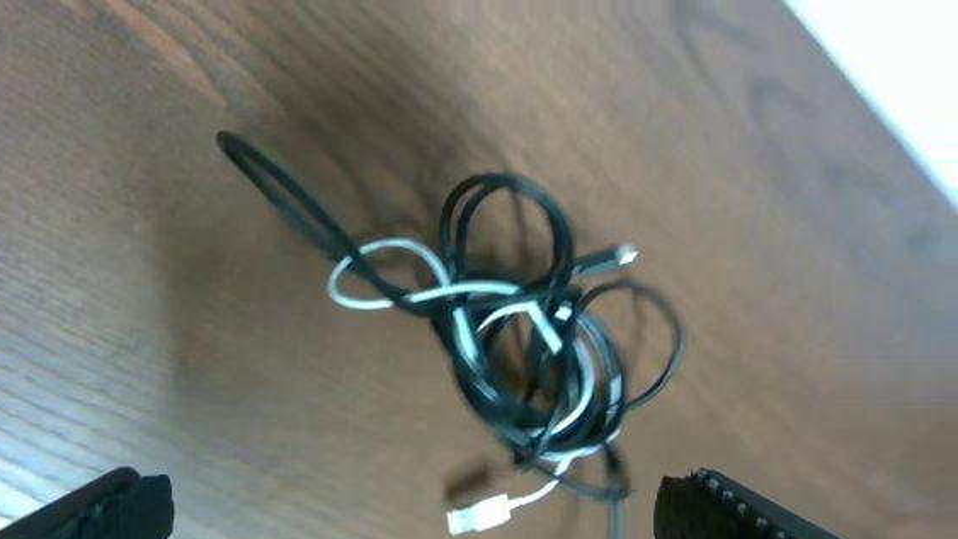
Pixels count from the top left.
> In this image, how far are the gripper's fingertips from the small flat white plug @ <477, 514>?
The gap is 6.9 in.
